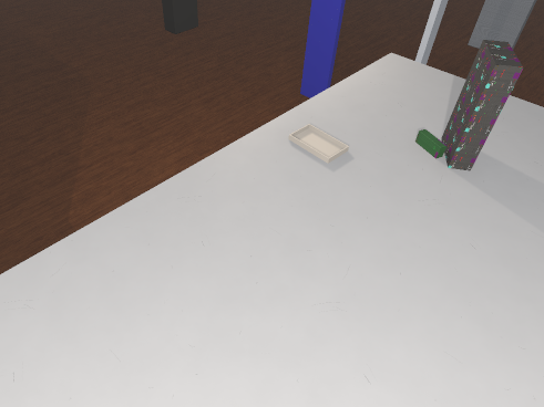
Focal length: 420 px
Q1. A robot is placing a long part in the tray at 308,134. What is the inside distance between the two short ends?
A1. About 4.7 inches.

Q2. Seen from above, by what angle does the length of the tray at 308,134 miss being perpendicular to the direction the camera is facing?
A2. About 45 degrees.

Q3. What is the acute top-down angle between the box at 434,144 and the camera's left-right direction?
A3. About 64 degrees.

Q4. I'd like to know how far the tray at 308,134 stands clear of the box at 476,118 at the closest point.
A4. About 8.8 inches.

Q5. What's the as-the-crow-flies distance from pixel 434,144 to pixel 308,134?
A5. About 11.5 inches.

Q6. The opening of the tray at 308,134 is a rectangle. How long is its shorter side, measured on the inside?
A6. About 2.7 inches.

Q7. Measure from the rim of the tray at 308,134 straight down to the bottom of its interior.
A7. About 0.4 inches.

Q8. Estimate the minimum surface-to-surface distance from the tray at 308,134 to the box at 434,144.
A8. About 6.9 inches.

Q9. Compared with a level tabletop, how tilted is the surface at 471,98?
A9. About 90 degrees.

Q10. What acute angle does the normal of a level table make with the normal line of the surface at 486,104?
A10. About 90 degrees.

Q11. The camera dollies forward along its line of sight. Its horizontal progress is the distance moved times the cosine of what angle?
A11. About 44 degrees.

